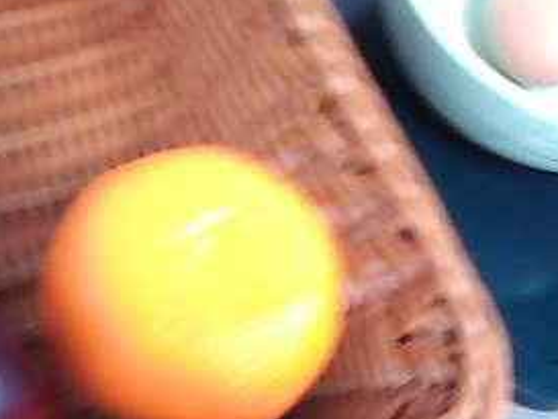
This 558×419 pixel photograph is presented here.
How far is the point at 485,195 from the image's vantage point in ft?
1.093

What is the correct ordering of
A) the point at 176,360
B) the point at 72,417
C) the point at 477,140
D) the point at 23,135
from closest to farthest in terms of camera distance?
the point at 176,360 < the point at 72,417 < the point at 23,135 < the point at 477,140

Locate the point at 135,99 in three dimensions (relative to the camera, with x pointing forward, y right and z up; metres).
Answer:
(0.308, -0.047, 0.036)

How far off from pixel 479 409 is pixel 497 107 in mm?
101

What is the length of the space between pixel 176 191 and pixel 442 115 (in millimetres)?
127

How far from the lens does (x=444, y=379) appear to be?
24.0 cm

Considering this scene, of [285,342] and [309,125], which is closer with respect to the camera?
[285,342]

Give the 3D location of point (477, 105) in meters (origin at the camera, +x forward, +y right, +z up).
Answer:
(0.298, 0.060, 0.031)

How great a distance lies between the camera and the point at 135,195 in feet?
0.745

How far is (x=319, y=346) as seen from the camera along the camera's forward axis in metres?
0.227

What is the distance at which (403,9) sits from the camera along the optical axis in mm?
300

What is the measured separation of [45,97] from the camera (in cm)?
30.0

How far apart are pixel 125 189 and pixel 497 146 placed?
0.139m

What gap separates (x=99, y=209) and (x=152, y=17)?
11.0 cm

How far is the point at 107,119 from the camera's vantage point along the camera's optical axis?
302 mm

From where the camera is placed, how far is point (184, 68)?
1.002ft

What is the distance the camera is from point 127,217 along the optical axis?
0.733ft

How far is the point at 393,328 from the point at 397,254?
0.020 meters

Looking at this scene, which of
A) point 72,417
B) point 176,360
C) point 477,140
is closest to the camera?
point 176,360

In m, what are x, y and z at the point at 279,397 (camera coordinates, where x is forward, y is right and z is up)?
(0.223, 0.000, -0.046)

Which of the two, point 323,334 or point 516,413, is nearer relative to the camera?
point 323,334

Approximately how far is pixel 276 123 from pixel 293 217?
53 mm

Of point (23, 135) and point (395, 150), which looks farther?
point (23, 135)
